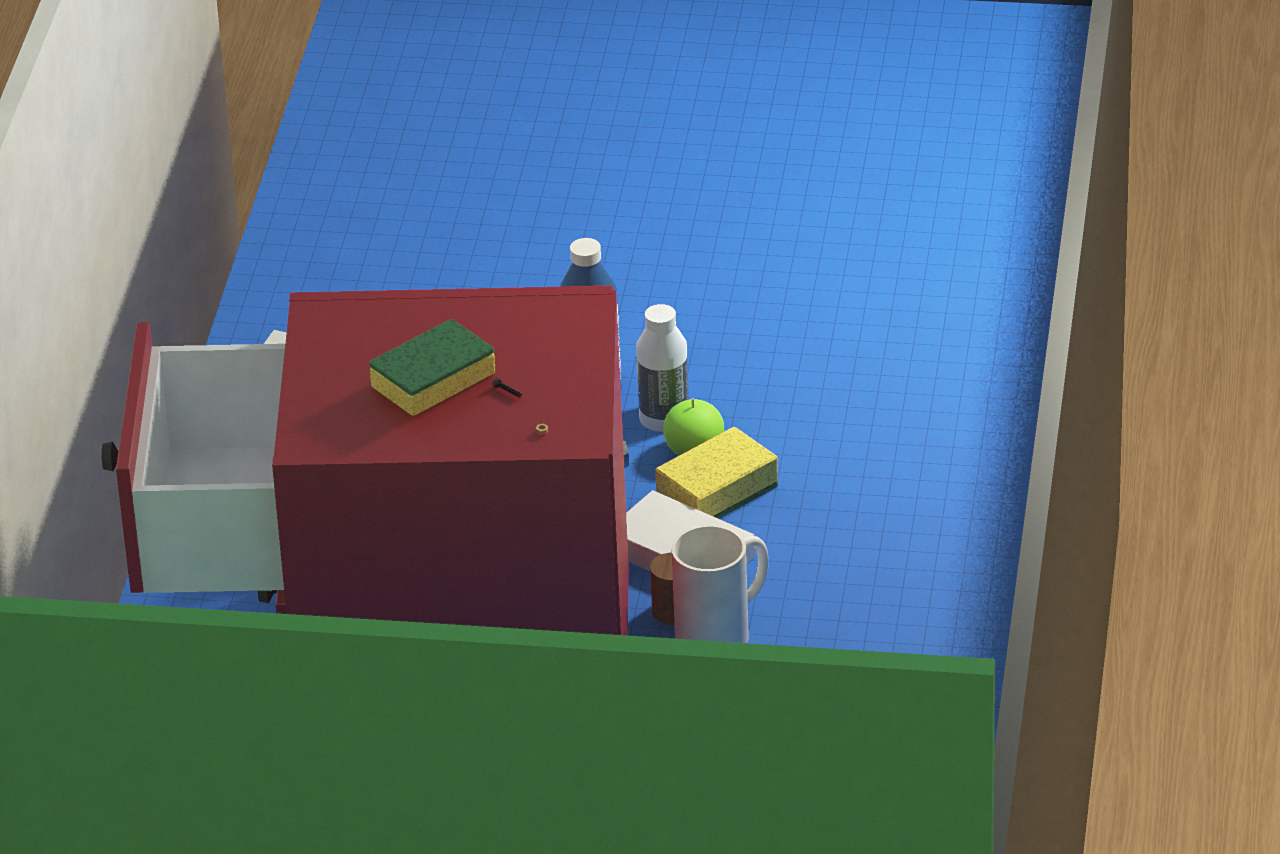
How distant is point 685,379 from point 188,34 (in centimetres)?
93.6

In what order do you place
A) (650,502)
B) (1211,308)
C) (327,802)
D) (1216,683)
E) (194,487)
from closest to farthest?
(327,802) < (194,487) < (650,502) < (1216,683) < (1211,308)

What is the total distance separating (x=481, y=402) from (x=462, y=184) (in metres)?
0.889

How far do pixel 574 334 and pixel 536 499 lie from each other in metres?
0.194

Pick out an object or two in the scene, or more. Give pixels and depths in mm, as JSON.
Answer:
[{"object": "sponge", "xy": [432, 367], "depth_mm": 4828}]

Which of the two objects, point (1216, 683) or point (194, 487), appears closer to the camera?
point (194, 487)

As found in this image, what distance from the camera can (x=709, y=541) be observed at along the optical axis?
504.9 centimetres

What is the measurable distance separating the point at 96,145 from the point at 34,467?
38.3cm

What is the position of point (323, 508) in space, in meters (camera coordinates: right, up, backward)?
(-0.283, -0.073, -4.799)

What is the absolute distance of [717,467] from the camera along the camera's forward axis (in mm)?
5227

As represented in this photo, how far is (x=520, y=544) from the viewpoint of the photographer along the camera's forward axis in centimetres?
482.2

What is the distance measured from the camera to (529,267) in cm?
556.6

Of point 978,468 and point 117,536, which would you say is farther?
point 117,536

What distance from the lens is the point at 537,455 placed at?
4.768 meters

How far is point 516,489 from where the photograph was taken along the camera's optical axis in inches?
188.34

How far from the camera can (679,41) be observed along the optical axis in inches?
232.01

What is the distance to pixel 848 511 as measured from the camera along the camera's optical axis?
17.147ft

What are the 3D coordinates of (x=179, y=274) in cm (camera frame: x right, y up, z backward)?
(-51.5, 17.0, -599.2)
